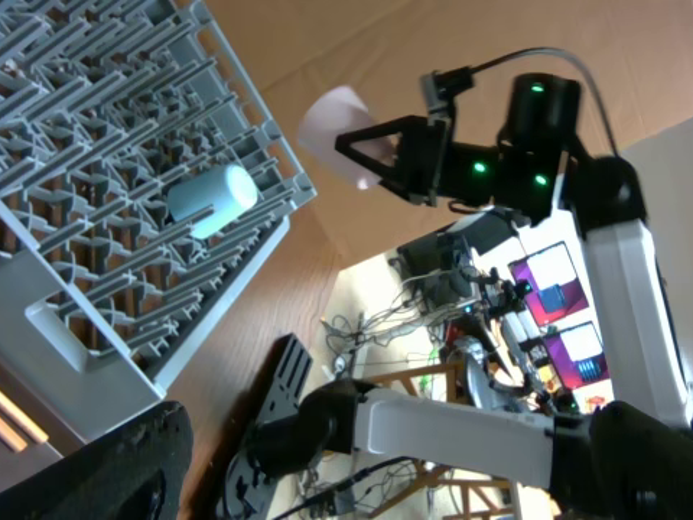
distance from camera to the point at (315,85), in cm? Leave out the unit.
88.5
Quick check: how far is the point at (595,64) from the point at (23,312), in cm? Leave out the unit.
85.8
What depth would a depth sensor at the camera report for the point at (651,188), in cm? Leave out the unit.
287.1
What's the distance from my viewpoint to the point at (18,317), in cm? Leave out the unit.
35.7
Is the point at (595,64) nearer the camera than the point at (23,312), or is it the reverse?
point at (23,312)
